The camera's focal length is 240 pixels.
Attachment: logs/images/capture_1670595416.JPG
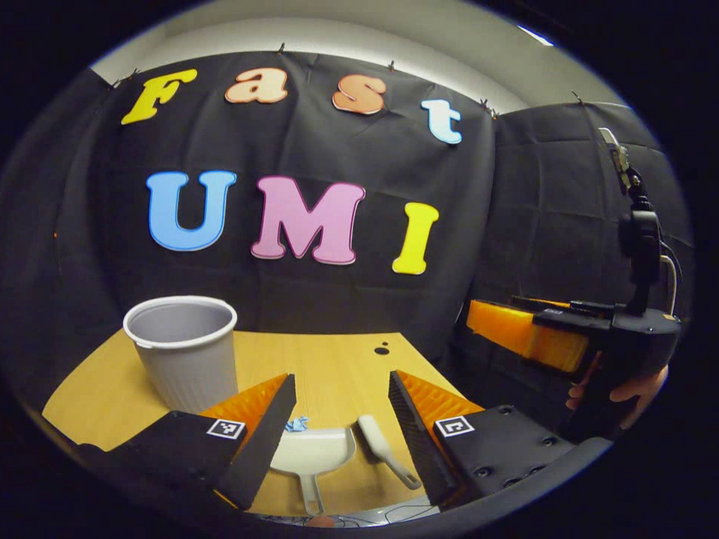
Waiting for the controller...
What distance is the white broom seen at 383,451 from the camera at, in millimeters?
roughly 292 millimetres
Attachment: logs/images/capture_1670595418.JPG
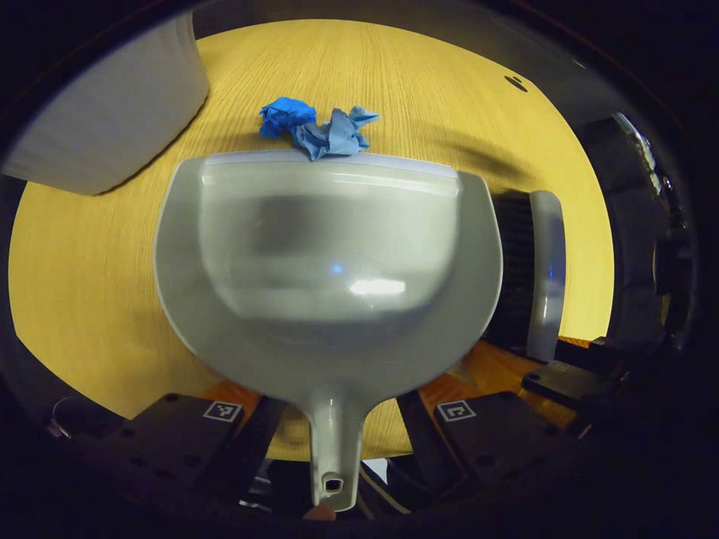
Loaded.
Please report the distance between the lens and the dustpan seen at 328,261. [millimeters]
roughly 144 millimetres
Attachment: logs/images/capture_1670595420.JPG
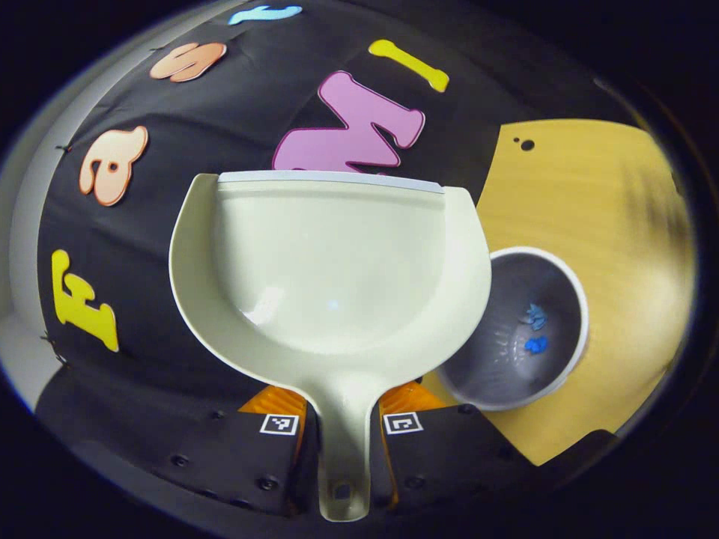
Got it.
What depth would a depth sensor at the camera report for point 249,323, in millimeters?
roughly 126 millimetres
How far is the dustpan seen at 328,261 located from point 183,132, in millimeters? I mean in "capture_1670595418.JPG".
roughly 188 millimetres
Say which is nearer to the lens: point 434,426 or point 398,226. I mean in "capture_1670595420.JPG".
point 434,426
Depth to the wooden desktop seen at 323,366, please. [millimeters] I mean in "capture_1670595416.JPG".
roughly 565 millimetres
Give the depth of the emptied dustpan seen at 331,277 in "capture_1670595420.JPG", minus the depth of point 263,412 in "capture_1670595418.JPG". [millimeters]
57 millimetres
